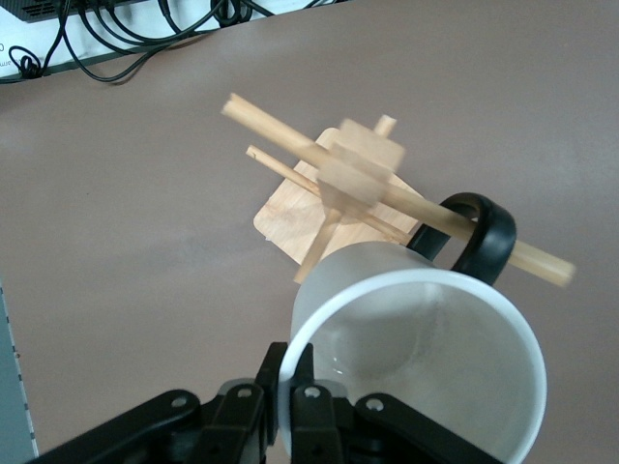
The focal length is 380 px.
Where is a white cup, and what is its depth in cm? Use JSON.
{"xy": [402, 328], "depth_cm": 21.4}
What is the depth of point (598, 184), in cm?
46.1
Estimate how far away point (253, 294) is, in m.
0.484
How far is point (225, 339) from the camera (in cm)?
48.5
